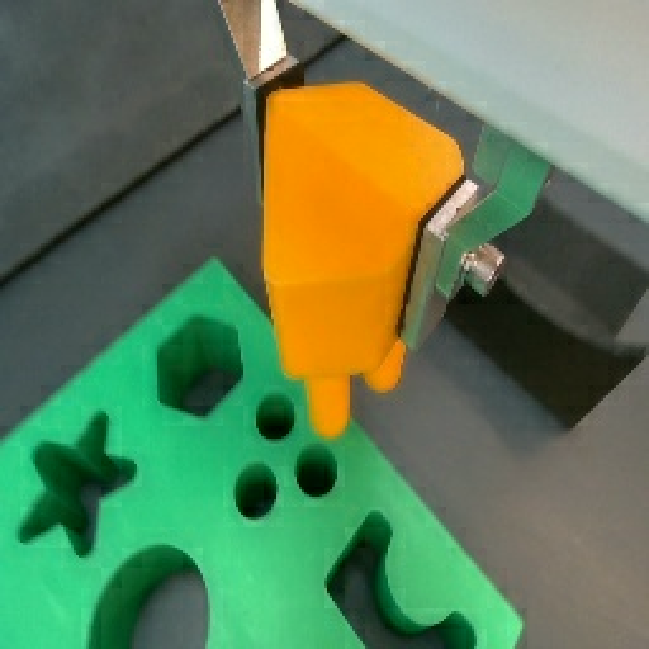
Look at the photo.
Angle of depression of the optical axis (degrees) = 56
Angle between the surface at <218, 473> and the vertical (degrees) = 90
